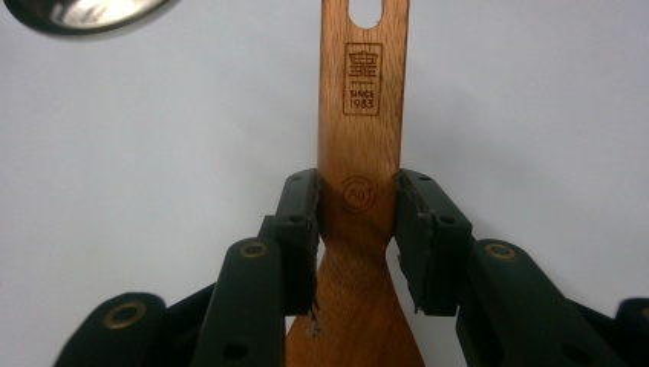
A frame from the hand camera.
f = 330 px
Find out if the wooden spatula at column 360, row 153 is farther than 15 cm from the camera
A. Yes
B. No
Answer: B
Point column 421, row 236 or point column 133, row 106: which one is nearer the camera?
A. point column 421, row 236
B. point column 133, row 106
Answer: A
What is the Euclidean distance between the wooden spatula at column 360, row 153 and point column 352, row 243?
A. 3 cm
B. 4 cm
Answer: A
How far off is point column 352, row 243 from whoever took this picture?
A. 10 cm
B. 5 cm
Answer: A
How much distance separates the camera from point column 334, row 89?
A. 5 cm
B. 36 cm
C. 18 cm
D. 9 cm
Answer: D
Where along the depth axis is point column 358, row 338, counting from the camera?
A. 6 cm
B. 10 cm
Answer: B
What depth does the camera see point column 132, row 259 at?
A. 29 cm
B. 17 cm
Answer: B
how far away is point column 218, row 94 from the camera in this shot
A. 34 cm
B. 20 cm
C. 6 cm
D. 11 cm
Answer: B
